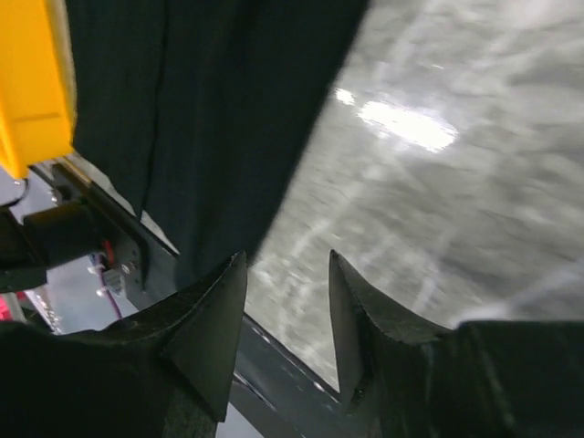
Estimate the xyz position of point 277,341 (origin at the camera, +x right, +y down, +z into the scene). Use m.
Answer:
(-0.016, 0.093, 0.268)

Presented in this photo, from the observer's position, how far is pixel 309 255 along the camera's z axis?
21.6 cm

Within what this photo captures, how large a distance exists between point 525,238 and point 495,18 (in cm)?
8.0

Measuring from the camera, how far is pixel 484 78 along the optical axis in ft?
0.420

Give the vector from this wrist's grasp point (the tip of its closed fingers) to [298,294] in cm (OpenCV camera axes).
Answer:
(0.5, 3.2, 8.5)

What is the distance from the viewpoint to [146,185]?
312mm

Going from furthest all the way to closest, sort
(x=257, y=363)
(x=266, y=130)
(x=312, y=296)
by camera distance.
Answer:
(x=257, y=363)
(x=312, y=296)
(x=266, y=130)

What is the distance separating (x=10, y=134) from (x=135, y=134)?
0.459ft

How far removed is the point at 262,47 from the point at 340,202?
89 mm

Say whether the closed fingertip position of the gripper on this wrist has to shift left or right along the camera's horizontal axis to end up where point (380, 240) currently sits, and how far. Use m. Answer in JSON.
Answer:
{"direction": "right", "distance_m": 0.046}

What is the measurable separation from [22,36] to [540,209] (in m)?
0.409

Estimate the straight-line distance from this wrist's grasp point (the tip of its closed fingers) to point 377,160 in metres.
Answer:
0.063

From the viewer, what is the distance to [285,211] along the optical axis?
0.711 feet

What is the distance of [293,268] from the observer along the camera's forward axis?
0.753 feet

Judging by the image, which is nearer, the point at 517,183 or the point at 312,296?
the point at 517,183

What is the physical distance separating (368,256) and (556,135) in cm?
9.8

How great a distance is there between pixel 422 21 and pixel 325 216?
103 millimetres

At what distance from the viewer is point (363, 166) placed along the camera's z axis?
0.564ft

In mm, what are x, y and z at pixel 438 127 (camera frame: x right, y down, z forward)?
(56, -36, 144)

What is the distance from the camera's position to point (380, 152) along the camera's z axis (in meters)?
0.164

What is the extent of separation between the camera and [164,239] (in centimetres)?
33.1

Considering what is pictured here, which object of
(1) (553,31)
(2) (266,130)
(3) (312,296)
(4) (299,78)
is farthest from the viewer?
(3) (312,296)

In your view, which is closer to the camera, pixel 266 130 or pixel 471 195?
pixel 471 195

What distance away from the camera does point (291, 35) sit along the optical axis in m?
0.169

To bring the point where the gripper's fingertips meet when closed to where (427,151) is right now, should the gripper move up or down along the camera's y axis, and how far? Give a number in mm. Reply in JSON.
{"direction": "up", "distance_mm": 46}

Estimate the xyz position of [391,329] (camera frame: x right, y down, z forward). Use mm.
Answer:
(19, 23, 73)

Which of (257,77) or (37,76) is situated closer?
(257,77)
